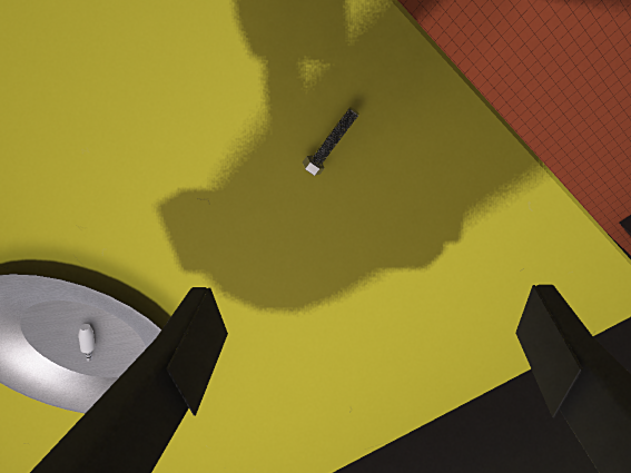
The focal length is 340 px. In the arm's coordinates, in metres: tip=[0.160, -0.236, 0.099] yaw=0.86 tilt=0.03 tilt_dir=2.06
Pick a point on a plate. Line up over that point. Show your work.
Plate: at (52, 340)
Where the gripper would land: (365, 192)
Gap right in the image ≈ -0.227 m
Gap up in the image ≈ -0.112 m
Image right, in the arm's axes = (cos(yaw), sin(yaw)) = (cos(0.86), sin(0.86)) = (0.652, 0.758)
Image up, in the arm's axes = (-sin(yaw), cos(yaw)) = (-0.758, 0.652)
Move = gap right * image right + gap up * image up = -0.227 * (0.652, 0.758) + (-0.112) * (-0.758, 0.652) = (-0.063, -0.245) m
Target = tip + move = (0.160, -0.236) + (-0.063, -0.245) = (0.097, -0.481) m
Distance to move = sqrt((-0.063)^2 + (-0.245)^2) = 0.253 m
Lined up before moving (within 0.02 m)? 0.253 >= 0.02, so no
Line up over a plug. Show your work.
Plug: at (87, 341)
Where the gripper would land: (365, 192)
Gap right in the image ≈ -0.193 m
Gap up in the image ≈ -0.104 m
Image right, in the arm's axes = (cos(yaw), sin(yaw)) = (cos(0.86), sin(0.86)) = (0.652, 0.758)
Image up, in the arm's axes = (-sin(yaw), cos(yaw)) = (-0.758, 0.652)
Move = gap right * image right + gap up * image up = -0.193 * (0.652, 0.758) + (-0.104) * (-0.758, 0.652) = (-0.047, -0.214) m
Target = tip + move = (0.160, -0.236) + (-0.047, -0.214) = (0.113, -0.450) m
Distance to move = sqrt((-0.047)^2 + (-0.214)^2) = 0.219 m
Lined up before moving (within 0.02 m)? 0.219 >= 0.02, so no
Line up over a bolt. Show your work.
Bolt: at (329, 143)
Where the gripper would land: (365, 192)
Gap right in the image ≈ -0.017 m
Gap up in the image ≈ 0.030 m
Image right, in the arm's axes = (cos(yaw), sin(yaw)) = (cos(0.86), sin(0.86)) = (0.652, 0.758)
Image up, in the arm's axes = (-sin(yaw), cos(yaw)) = (-0.758, 0.652)
Move = gap right * image right + gap up * image up = -0.017 * (0.652, 0.758) + 0.030 * (-0.758, 0.652) = (-0.034, 0.007) m
Target = tip + move = (0.160, -0.236) + (-0.034, 0.007) = (0.126, -0.229) m
Distance to move = sqrt((-0.034)^2 + 0.007^2) = 0.035 m
Lined up before moving (within 0.02 m)? 0.035 >= 0.02, so no
